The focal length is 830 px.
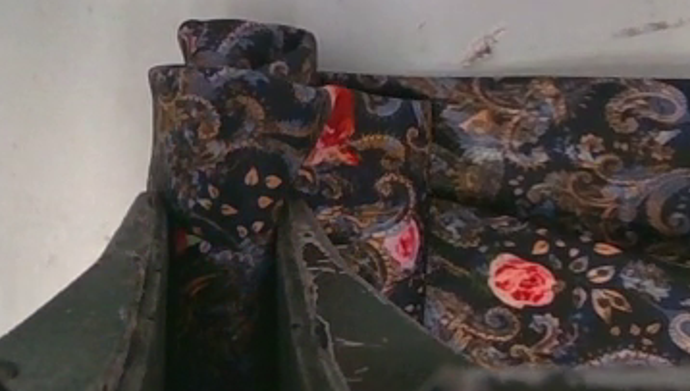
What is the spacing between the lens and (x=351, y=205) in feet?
0.51

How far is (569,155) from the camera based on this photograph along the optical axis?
0.549ft

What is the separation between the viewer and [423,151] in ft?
0.54

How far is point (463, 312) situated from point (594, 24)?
0.203ft

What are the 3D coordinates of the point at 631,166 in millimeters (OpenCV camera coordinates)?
(53, -6, 164)

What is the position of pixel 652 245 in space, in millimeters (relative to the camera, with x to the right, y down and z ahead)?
(57, 9, 166)

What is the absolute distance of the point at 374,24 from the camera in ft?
0.57

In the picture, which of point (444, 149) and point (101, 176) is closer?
point (444, 149)

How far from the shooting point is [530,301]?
0.551ft

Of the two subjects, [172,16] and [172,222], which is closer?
[172,222]

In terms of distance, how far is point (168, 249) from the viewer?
114 mm

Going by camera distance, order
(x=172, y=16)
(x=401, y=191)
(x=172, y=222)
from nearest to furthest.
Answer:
(x=172, y=222)
(x=401, y=191)
(x=172, y=16)

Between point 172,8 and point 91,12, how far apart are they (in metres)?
0.02

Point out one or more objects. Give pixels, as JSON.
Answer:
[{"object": "floral tie", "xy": [675, 168]}]

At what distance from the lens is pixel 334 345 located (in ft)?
0.28

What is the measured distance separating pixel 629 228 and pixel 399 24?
0.06 m

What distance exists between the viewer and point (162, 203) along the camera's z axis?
129mm

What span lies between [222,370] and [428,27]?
0.279ft
